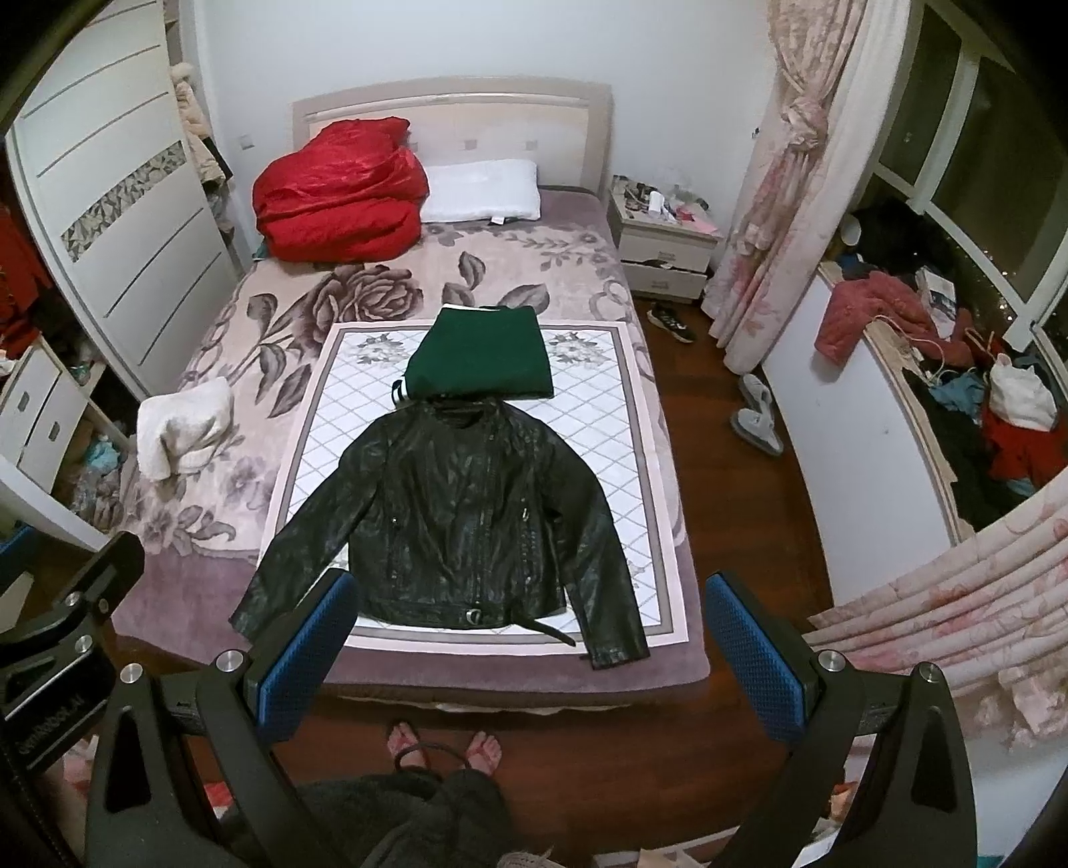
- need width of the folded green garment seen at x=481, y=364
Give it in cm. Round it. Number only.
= 31
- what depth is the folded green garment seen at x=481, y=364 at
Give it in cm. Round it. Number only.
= 90
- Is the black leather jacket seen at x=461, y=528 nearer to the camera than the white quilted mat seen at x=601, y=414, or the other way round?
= black leather jacket
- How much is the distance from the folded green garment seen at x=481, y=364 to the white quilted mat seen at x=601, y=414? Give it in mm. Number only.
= 288
